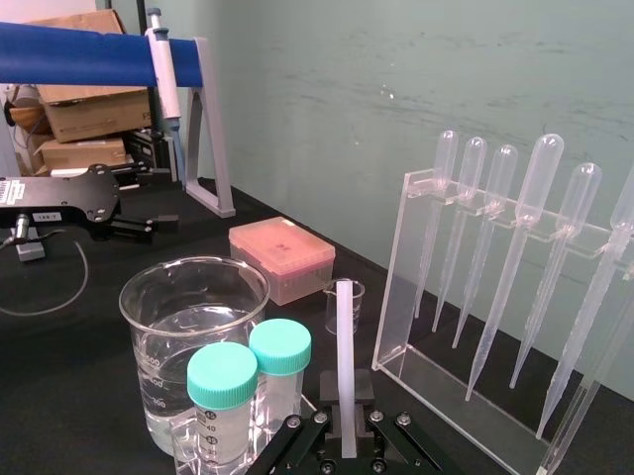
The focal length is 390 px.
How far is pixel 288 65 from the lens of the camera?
39.23 inches

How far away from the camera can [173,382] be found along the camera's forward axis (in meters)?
0.230

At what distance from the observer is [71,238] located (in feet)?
1.808

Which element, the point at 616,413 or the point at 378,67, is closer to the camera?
the point at 616,413

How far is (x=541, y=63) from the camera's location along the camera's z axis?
0.566 m

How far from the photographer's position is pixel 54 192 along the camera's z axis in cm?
34.9

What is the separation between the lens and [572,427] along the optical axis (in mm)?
218

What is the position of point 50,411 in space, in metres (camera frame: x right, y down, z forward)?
(-0.211, 0.130, 0.300)

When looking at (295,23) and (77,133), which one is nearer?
(295,23)

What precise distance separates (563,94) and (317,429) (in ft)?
2.007

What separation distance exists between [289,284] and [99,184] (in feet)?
0.708

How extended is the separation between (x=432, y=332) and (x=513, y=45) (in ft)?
1.526

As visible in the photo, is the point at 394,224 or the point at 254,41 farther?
the point at 254,41

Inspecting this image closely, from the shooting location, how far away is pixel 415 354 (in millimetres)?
380

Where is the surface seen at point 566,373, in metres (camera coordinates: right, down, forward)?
(0.155, 0.082, 0.244)

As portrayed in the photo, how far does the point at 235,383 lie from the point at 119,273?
1.208 ft

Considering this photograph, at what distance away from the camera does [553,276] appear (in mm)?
231

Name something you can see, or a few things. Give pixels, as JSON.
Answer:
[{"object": "rod", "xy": [345, 345]}]
